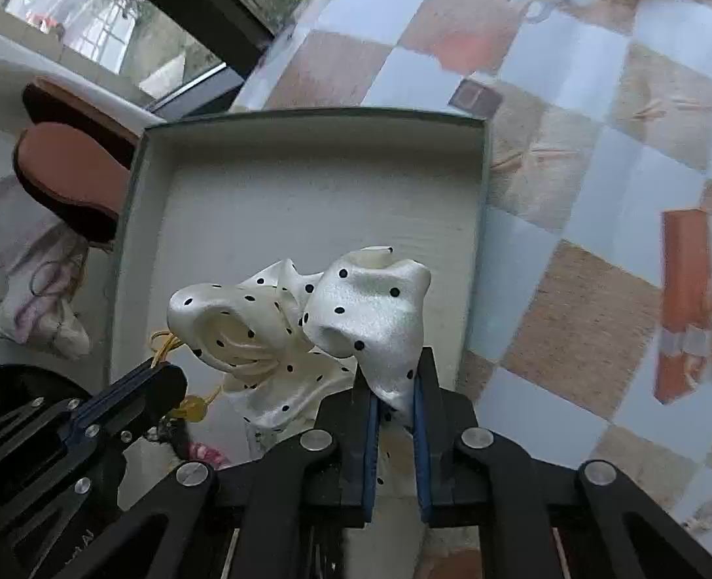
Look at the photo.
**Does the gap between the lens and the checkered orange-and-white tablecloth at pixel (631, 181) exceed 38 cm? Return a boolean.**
False

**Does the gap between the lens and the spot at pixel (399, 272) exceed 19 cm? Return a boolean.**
False

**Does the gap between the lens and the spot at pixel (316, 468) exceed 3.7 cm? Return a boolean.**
True

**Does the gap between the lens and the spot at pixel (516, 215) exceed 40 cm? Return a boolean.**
False

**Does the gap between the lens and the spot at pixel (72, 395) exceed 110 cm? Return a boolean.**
False

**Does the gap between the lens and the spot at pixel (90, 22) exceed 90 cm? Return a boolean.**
True

